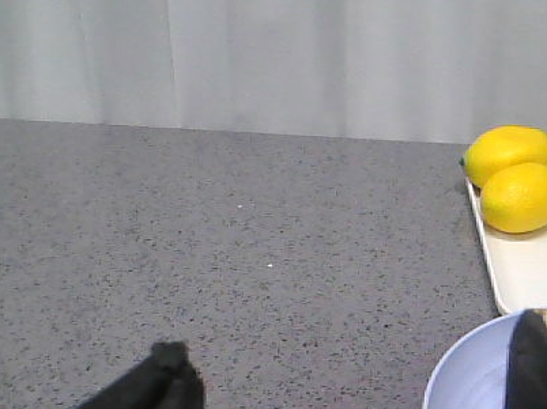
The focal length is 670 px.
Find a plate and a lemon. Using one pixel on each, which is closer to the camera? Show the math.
Plate: pixel (464, 397), depth: about 36.7 cm
Lemon: pixel (521, 199), depth: about 52.5 cm
Depths: 36.7 < 52.5
Answer: plate
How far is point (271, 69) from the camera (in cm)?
69.7
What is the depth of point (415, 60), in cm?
69.1
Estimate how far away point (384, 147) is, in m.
0.717
